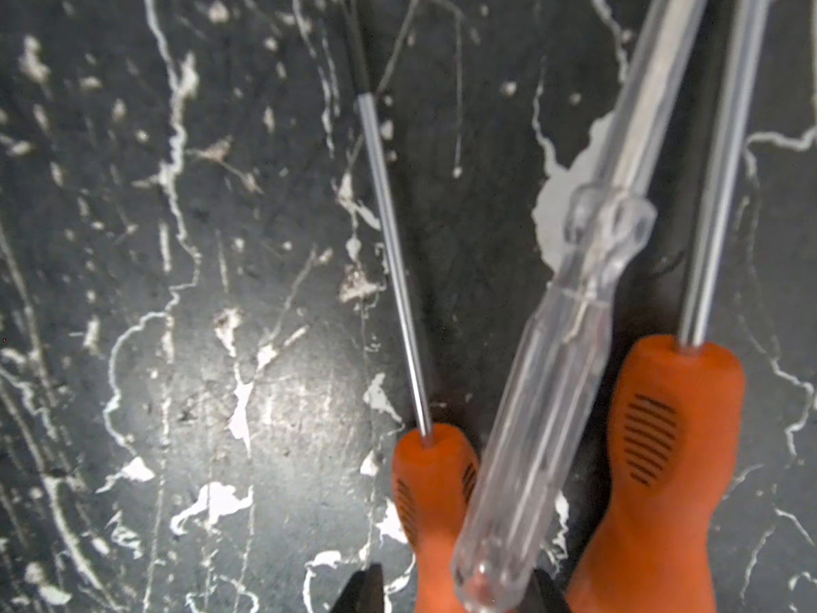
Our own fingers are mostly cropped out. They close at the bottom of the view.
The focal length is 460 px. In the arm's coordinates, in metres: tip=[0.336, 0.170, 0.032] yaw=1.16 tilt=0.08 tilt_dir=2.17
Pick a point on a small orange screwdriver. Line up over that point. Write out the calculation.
Small orange screwdriver: pixel (438, 451)
Spot straight below the gripper: (457, 593)
Gap right in the picture ~ -0.004 m
Gap up in the picture ~ 0.027 m
Picture right, in the arm's axes = (cos(yaw), sin(yaw)) = (cos(1.16), sin(1.16)) = (0.399, 0.917)
Picture up, in the arm's axes = (-sin(yaw), cos(yaw)) = (-0.917, 0.399)
Move = gap right * picture right + gap up * picture up = -0.004 * (0.399, 0.917) + 0.027 * (-0.917, 0.399) = (-0.026, 0.007) m
New position = tip + move = (0.336, 0.170) + (-0.026, 0.007) = (0.310, 0.177) m
Distance to move = sqrt((-0.026)**2 + 0.007**2) = 0.027 m
Already lined up (within 0.02 m)? 0.027 >= 0.02, so no
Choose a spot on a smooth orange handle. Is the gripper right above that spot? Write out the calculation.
Smooth orange handle: pixel (644, 589)
Spot straight below the gripper: (457, 593)
Gap right in the picture ~ 0.036 m
Gap up in the picture ~ 0.005 m
Picture right, in the arm's axes = (cos(yaw), sin(yaw)) = (cos(1.16), sin(1.16)) = (0.399, 0.917)
Picture up, in the arm's axes = (-sin(yaw), cos(yaw)) = (-0.917, 0.399)
Move = gap right * picture right + gap up * picture up = 0.036 * (0.399, 0.917) + 0.005 * (-0.917, 0.399) = (0.010, 0.035) m
New position = tip + move = (0.336, 0.170) + (0.010, 0.035) = (0.346, 0.205) m
Distance to move = sqrt(0.010**2 + 0.035**2) = 0.036 m
Lined up (within 0.02 m)? 0.036 >= 0.02, so no
